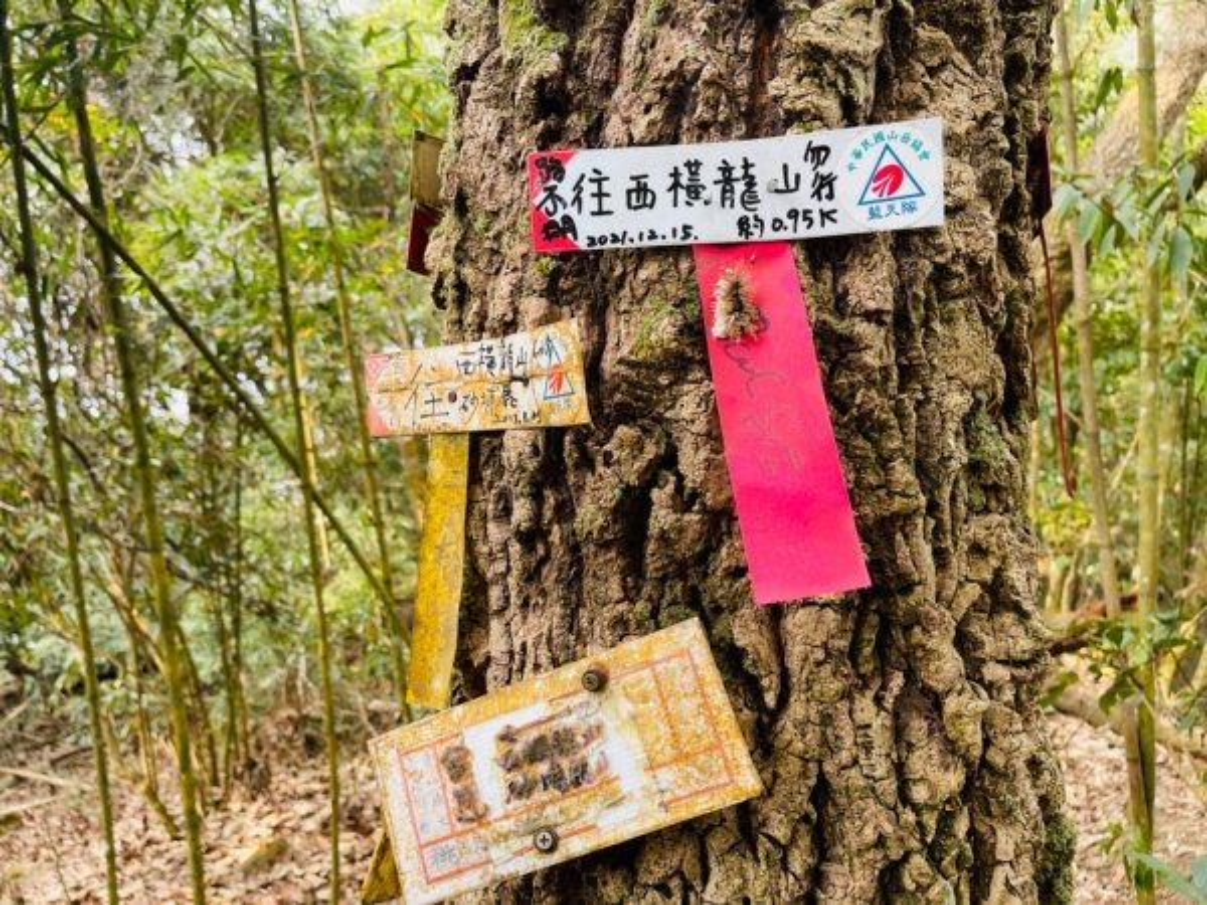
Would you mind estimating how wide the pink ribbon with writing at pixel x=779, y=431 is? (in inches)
Looks like 2.0 in.

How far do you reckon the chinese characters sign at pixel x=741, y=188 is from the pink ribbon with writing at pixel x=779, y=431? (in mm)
About 121 mm.

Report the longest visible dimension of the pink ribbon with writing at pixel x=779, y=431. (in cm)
Looks like 17.4 cm.

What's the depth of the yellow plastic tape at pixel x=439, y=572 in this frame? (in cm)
Roughly 76.4 cm.

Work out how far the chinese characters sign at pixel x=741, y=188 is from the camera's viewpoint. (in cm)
About 68.1 cm.

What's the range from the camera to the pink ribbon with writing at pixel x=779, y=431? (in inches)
Looks like 26.7 in.

